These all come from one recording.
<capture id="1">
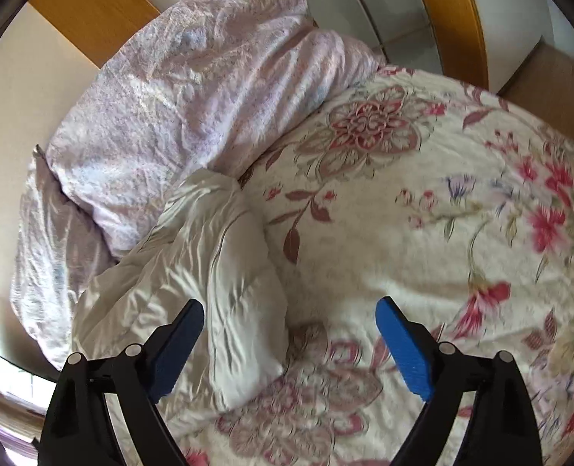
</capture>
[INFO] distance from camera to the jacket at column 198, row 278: 170 mm
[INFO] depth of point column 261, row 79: 265 mm
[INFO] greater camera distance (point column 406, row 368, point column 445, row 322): point column 445, row 322
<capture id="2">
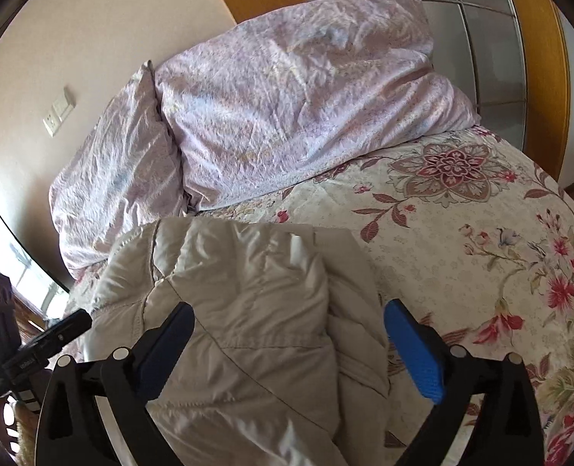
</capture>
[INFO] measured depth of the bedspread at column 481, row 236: 183 mm
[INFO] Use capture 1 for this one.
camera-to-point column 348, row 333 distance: 151 mm
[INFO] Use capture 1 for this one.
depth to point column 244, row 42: 256 mm
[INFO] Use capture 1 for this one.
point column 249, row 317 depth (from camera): 145 mm
